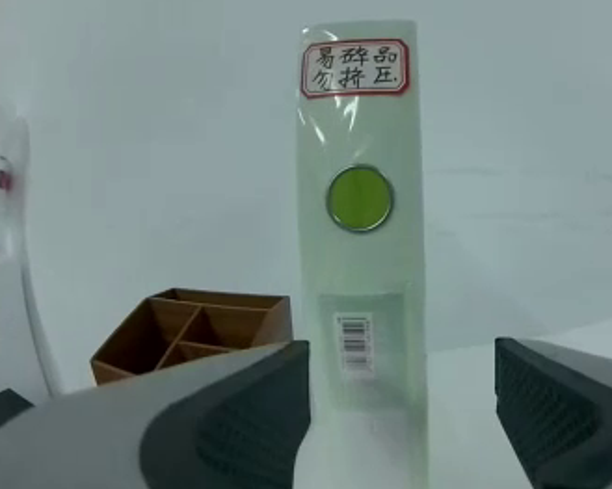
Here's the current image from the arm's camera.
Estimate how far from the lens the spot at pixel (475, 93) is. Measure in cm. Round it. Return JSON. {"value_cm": 50}
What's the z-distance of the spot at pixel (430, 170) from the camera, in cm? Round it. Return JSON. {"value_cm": 55}
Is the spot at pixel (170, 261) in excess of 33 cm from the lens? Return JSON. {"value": true}
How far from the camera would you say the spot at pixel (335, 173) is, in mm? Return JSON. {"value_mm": 113}
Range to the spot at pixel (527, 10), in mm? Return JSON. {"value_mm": 427}
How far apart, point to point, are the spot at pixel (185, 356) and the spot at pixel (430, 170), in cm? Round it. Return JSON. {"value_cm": 54}
